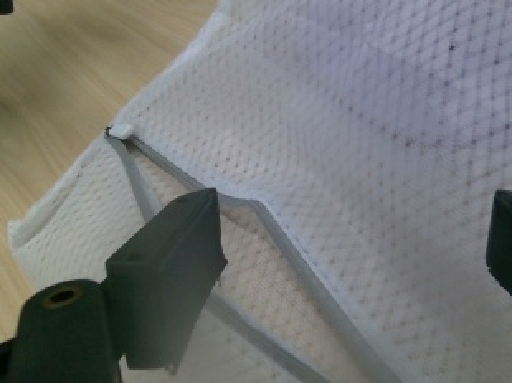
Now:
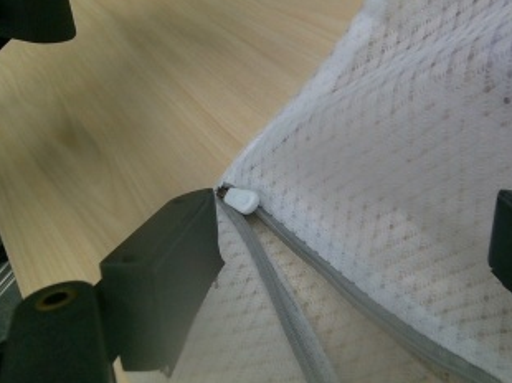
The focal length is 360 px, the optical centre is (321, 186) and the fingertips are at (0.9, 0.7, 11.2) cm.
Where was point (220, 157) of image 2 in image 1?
[111, 111]
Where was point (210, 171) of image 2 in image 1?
[103, 120]
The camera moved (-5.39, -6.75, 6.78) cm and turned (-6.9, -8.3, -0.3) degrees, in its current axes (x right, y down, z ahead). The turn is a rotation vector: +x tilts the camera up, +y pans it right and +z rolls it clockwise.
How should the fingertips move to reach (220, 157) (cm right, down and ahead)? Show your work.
Match in image 1: (111, 111)
Lens distortion: small
Without the rotation = (111, 111) rotated by (6.9, 8.3, 0.3) degrees = (171, 70)
Parallax in y = 70 - 157 = -87 px
Pixels from centre = 70 - 186 = -116 px
Depth = (focal length * move down - pixels from centre * move ahead) / parallax = (360 * (-6.75) - (-116) * 6.78) / (-87) = (-2430 - (-786.48)) / (-87) = -1643.52 / (-87) = 18.9 cm
Right of the camera = (x - centre x) * depth / focal length = (220 - 321) * 18.9 / 360 = -5.3 cm
Down from the camera = (y - centre y) * depth / focal length = (157 - 186) * 18.9 / 360 = -1.5 cm
From the fingertips = (right, down, depth) - fingertips = (-5.3, -1.5, 18.9) - (0.9, 0.7, 11.2) = (-6.2, -2.2, 7.7) cm
Is that point where the fingertips would close? no
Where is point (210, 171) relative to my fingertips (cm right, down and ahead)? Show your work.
Match in image 1: (103, 120)
Lens distortion: small
Without the rotation = (103, 120) rotated by (6.9, 8.3, 0.3) degrees = (164, 80)
Parallax in y = 80 - 171 = -91 px
Pixels from centre = 80 - 186 = -106 px
Depth = (focal length * move down - pixels from centre * move ahead) / parallax = (360 * (-6.75) - (-106) * 6.78) / (-91) = (-2430 - (-718.68)) / (-91) = -1711.32 / (-91) = 18.8 cm
Right of the camera = (x - centre x) * depth / focal length = (210 - 321) * 18.8 / 360 = -5.8 cm
Down from the camera = (y - centre y) * depth / focal length = (171 - 186) * 18.8 / 360 = -0.8 cm
From the fingertips = (right, down, depth) - fingertips = (-5.8, -0.8, 18.8) - (0.9, 0.7, 11.2) = (-6.7, -1.5, 7.6) cm
Is that point where the fingertips would close? no
